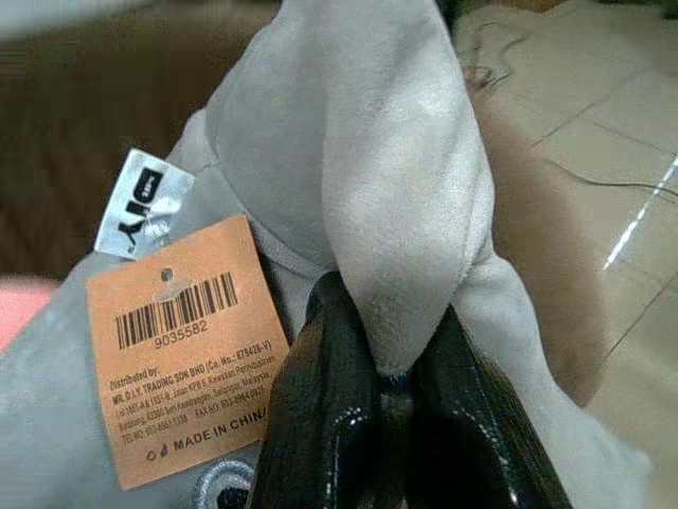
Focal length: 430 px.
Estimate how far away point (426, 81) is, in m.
0.08
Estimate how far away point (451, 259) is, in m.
0.07
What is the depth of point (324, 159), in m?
0.08
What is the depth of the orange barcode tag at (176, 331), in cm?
11.4
